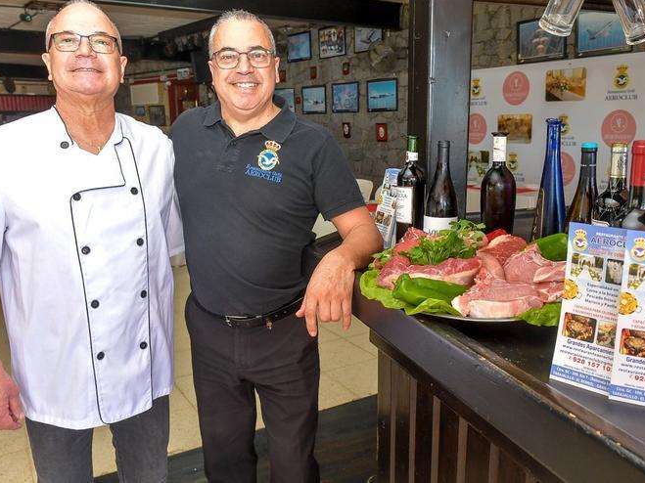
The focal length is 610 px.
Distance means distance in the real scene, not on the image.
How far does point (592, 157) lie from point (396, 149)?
6210mm

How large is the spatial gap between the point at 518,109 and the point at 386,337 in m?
5.04

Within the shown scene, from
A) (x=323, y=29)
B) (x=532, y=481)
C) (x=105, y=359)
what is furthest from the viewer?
(x=323, y=29)

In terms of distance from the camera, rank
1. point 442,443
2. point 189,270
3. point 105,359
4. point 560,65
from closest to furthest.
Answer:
point 442,443 → point 105,359 → point 189,270 → point 560,65

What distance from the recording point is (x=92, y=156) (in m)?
1.69

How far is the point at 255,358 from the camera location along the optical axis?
6.64 feet

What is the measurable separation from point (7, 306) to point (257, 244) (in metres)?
0.74

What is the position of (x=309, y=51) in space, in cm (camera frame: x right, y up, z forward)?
(-19, 280, 893)

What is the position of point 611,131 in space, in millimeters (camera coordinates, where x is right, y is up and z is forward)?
(2376, 906, 4967)

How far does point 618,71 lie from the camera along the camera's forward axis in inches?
190

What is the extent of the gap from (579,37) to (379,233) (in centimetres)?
451

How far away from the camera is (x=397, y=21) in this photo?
745 centimetres

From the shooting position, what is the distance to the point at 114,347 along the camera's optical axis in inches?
68.7

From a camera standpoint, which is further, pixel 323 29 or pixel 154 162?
pixel 323 29

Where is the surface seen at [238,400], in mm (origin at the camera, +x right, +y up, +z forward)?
(-294, -556, 2127)

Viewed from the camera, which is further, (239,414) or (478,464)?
(239,414)

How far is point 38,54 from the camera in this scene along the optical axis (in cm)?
1040

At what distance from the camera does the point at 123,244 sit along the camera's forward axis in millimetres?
1713

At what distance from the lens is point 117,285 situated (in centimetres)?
171

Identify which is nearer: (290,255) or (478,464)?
(478,464)

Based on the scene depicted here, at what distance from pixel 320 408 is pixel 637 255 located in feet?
8.67

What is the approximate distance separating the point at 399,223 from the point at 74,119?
1003mm

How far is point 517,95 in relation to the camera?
579cm
